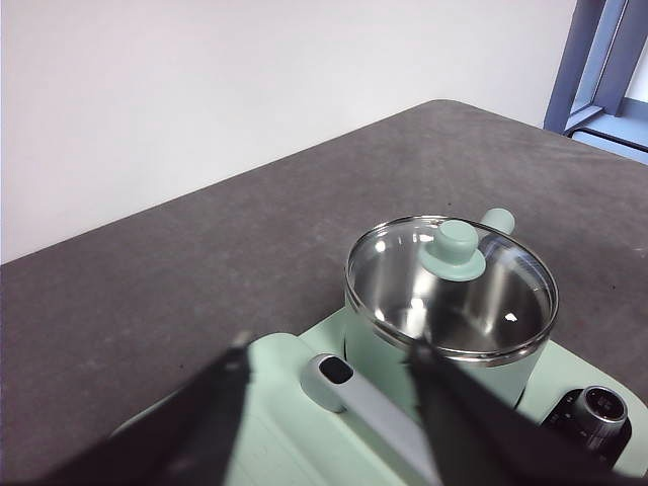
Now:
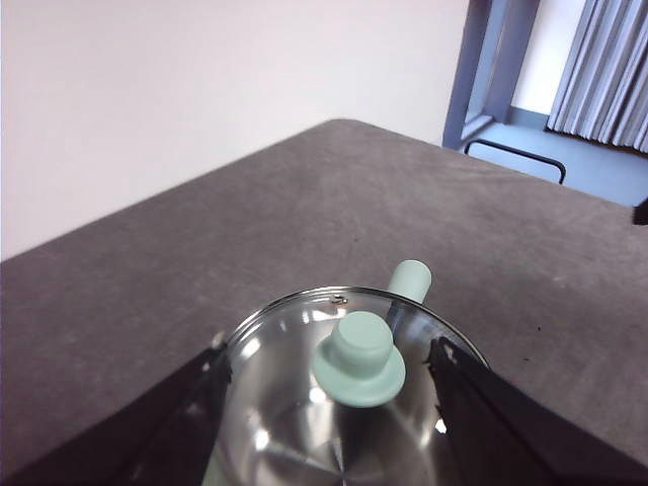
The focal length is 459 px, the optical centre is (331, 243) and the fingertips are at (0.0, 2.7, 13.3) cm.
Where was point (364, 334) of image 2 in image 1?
[459, 232]
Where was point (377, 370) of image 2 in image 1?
[465, 259]
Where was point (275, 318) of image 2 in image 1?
[395, 232]
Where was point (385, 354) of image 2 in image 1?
[472, 248]
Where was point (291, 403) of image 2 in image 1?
[398, 303]
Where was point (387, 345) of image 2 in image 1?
[474, 242]
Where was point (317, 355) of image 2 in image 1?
[423, 252]
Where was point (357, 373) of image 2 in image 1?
[451, 259]
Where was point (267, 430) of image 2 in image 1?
[383, 314]
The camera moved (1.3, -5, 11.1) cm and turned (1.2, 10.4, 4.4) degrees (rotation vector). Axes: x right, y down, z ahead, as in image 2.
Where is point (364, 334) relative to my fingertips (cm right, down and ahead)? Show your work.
In image 1: (459, 232)
Lens distortion: small
Corrected for the turn = (459, 232) rotated by (-1.2, -10.4, -4.4) degrees = (372, 236)
Parallax in y = 236 - 334 = -98 px
Pixels from centre = 236 - 243 = -7 px
Depth = (focal length * move down - pixels from centre * move ahead) / parallax = (459 * (-5) - (-7) * 11.1) / (-98) = (-2295 - (-77.7)) / (-98) = -2217.3 / (-98) = 22.6 cm
Right of the camera = (x - centre x) * depth / focal length = (364 - 331) * 22.6 / 459 = 1.6 cm
Down from the camera = (y - centre y) * depth / focal length = (334 - 243) * 22.6 / 459 = 4.5 cm
From the fingertips = (right, down, depth) - fingertips = (1.6, 4.5, 22.6) - (0.0, 2.7, 13.3) = (1.6, 1.8, 9.3) cm
Would closing now pinch that exact spot? no
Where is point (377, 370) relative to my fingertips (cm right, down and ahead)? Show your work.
In image 1: (465, 259)
Lens distortion: small
Corrected for the turn = (465, 259) rotated by (-1.2, -10.4, -4.4) degrees = (380, 261)
Parallax in y = 261 - 370 = -109 px
Pixels from centre = 261 - 243 = 18 px
Depth = (focal length * move down - pixels from centre * move ahead) / parallax = (459 * (-5) - 18 * 11.1) / (-109) = (-2295 - 199.8) / (-109) = -2494.8 / (-109) = 22.9 cm
Right of the camera = (x - centre x) * depth / focal length = (377 - 331) * 22.9 / 459 = 2.3 cm
Down from the camera = (y - centre y) * depth / focal length = (370 - 243) * 22.9 / 459 = 6.3 cm
From the fingertips = (right, down, depth) - fingertips = (2.3, 6.3, 22.9) - (0.0, 2.7, 13.3) = (2.3, 3.6, 9.6) cm
Would closing now pinch that exact spot? no
